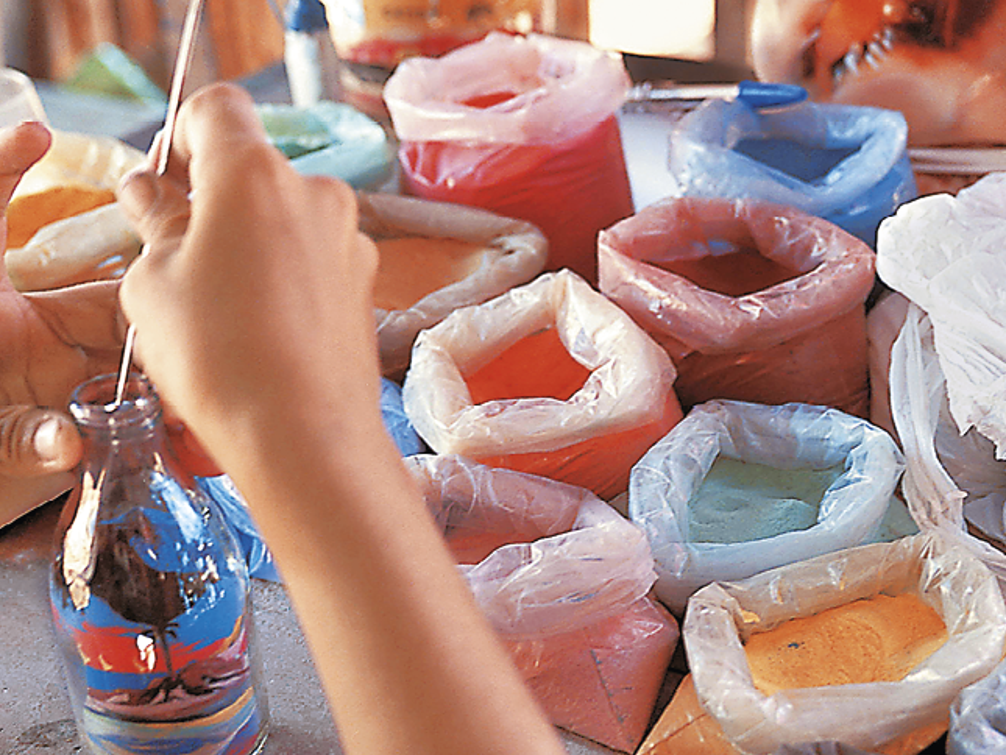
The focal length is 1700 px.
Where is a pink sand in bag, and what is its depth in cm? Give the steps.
Position in the image: (746, 298)
Edges: (602, 236), (864, 351)
Size in pixels = sqrt((864 - 602)^2 + (351 - 236)^2) = 286 px
Physical size ≈ 12.3 cm
Distance from the camera = focal length * physical size / size in pixels = 1700 * 12.3 / 286 = 73.1 cm
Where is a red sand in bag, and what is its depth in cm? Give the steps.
Position in the image: (543, 384)
Edges: (409, 368), (677, 403)
Size in pixels = sqrt((677 - 409)^2 + (403 - 368)^2) = 270 px
Physical size ≈ 11.0 cm
Distance from the camera = focal length * physical size / size in pixels = 1700 * 11.0 / 270 = 69.3 cm
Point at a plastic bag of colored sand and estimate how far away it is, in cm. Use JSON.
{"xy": [828, 659], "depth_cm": 60.8}
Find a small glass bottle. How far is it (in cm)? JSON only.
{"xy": [153, 612], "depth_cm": 56.1}
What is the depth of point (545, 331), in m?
0.751
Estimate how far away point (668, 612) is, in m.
0.643
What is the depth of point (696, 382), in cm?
73.8
